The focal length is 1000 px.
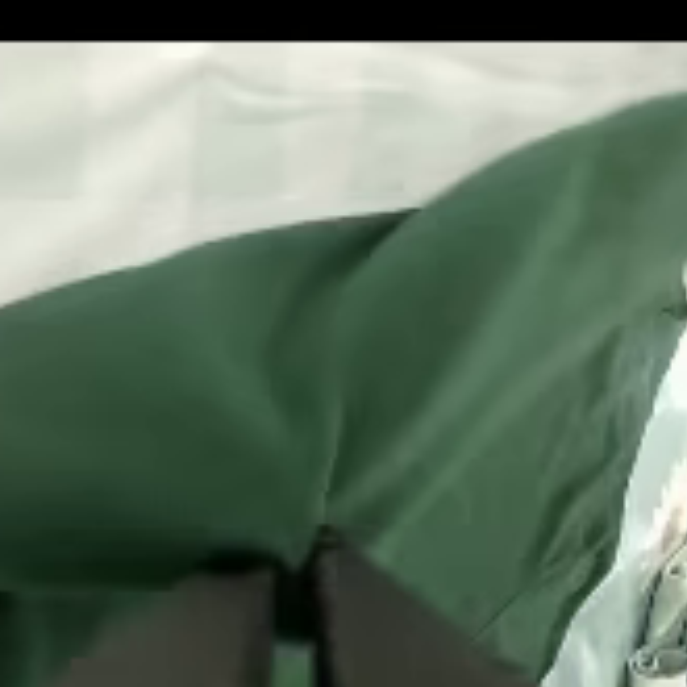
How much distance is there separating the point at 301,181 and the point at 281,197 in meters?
0.012

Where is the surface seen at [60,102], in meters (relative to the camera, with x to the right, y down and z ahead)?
(-0.072, -0.062, 0.257)

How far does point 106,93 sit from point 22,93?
0.087 feet

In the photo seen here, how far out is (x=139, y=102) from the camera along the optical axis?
0.278m

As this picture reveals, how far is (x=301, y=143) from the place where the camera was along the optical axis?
1.110 feet

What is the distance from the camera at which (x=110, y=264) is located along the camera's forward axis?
0.920 feet

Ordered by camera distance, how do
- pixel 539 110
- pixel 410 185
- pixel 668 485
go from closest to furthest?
pixel 410 185 → pixel 539 110 → pixel 668 485

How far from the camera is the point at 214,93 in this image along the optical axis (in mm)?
301

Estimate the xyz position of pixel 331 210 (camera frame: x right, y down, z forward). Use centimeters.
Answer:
(-0.4, -4.7, 35.7)

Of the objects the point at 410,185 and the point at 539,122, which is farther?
the point at 539,122

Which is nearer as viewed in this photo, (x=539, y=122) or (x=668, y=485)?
(x=539, y=122)

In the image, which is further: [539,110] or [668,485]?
[668,485]

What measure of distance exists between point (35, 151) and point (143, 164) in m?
0.037

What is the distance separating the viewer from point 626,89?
1.793 feet

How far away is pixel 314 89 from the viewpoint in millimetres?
338

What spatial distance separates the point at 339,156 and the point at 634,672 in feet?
1.848

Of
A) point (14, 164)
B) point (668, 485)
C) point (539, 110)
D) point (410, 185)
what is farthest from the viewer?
point (668, 485)

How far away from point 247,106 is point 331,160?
0.156 ft

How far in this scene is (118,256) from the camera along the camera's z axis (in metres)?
0.282

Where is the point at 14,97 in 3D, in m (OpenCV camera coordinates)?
(-0.080, -0.060, 0.246)

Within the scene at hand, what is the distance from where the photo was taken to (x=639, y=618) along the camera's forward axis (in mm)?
766

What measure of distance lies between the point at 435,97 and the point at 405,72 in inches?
0.90

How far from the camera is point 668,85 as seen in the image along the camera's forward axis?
593 mm
